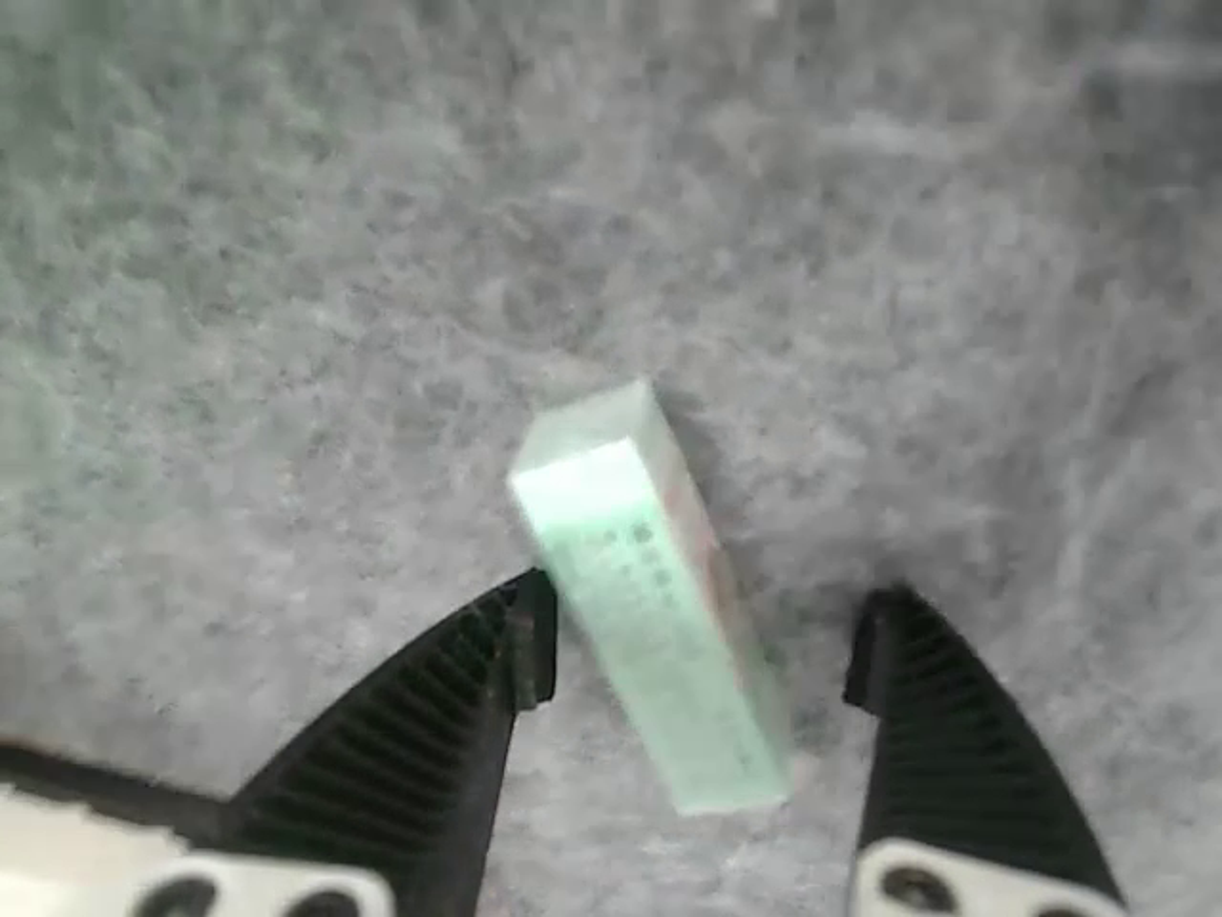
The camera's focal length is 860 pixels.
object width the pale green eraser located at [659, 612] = 2 centimetres
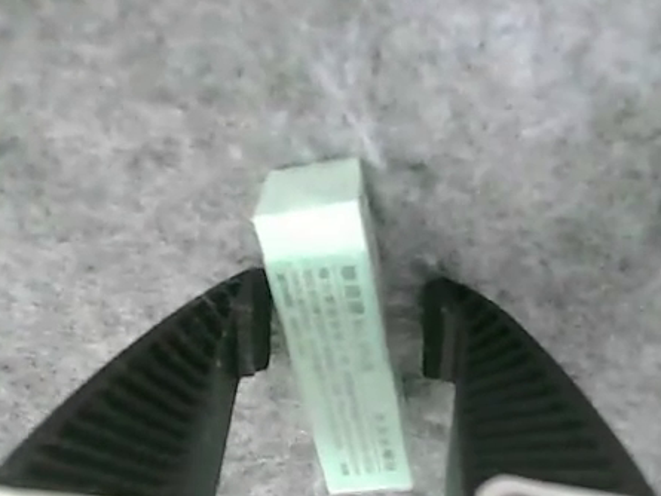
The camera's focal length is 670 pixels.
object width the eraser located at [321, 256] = 2 centimetres
